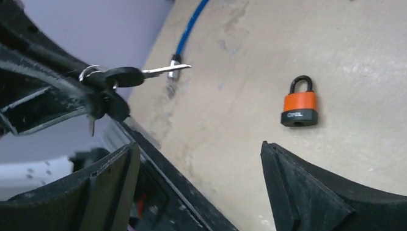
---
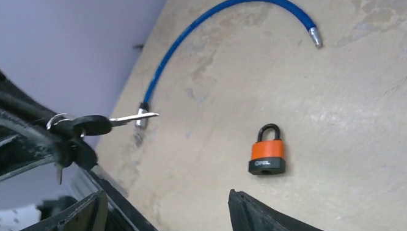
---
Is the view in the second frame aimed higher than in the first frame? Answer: Yes.
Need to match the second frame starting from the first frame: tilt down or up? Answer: Up.
